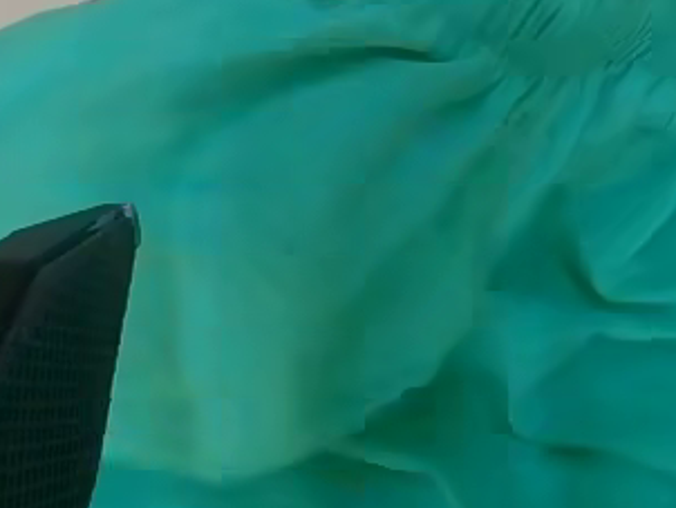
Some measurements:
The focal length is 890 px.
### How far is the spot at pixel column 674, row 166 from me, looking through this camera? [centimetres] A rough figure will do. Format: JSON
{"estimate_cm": 18}

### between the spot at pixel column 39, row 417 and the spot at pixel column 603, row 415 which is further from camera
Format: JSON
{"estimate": "spot at pixel column 603, row 415"}

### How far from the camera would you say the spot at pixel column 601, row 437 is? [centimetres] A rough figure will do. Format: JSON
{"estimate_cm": 20}

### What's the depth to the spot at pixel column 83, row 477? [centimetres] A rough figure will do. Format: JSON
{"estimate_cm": 9}

